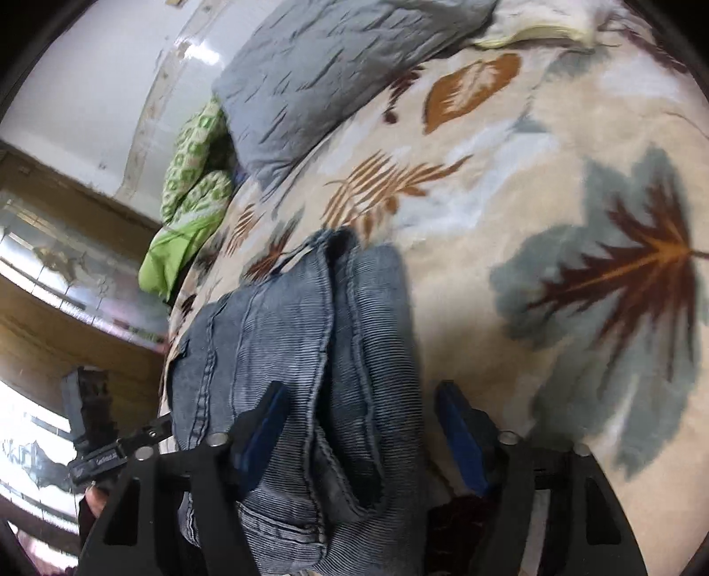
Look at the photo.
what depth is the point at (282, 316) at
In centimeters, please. 13.9 cm
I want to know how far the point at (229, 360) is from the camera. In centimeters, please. 15.6 cm
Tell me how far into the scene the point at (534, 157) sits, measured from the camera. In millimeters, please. 101 mm
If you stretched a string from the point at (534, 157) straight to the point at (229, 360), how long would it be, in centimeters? 21.0 cm
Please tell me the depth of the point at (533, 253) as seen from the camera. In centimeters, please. 10.1 cm
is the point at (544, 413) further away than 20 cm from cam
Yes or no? no
